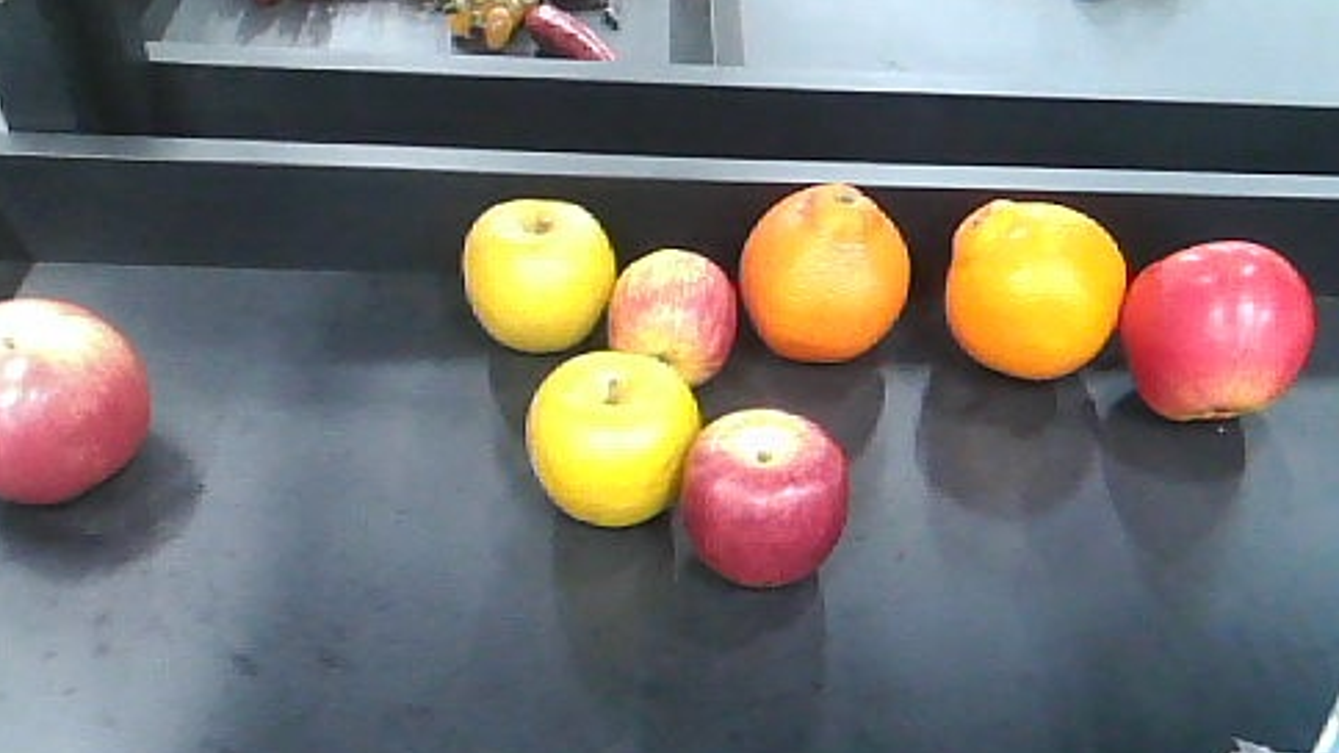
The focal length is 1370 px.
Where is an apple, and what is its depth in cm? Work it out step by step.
Location: (31, 386)
Edges: (34, 300), (34, 502)
Apparent size = 502 − 300 = 202 px
True size ≈ 9.0 cm
Depth = focal length × true size / apparent size = 1370 × 9.0 / 202 = 61.0 cm
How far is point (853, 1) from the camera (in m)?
1.062
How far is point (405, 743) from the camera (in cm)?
56.4
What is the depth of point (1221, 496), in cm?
69.7
